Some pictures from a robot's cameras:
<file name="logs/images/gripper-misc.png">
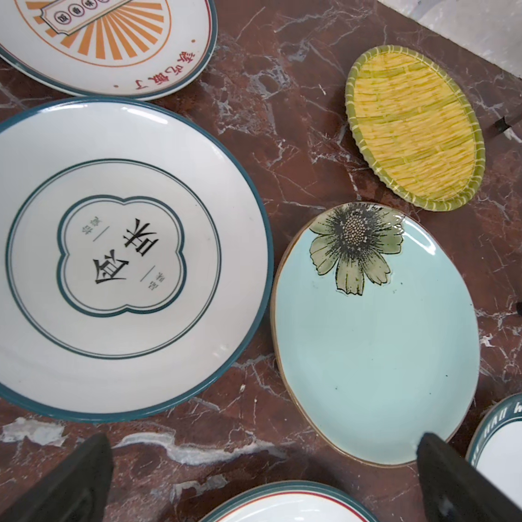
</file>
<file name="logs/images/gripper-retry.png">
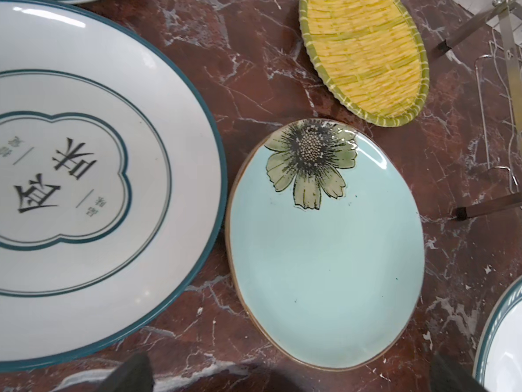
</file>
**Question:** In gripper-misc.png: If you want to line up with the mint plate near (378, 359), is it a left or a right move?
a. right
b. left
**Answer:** a

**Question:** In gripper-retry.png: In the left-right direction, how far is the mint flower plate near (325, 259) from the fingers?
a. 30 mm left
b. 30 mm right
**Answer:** b

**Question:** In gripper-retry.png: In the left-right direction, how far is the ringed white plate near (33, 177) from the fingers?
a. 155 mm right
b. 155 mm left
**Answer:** b

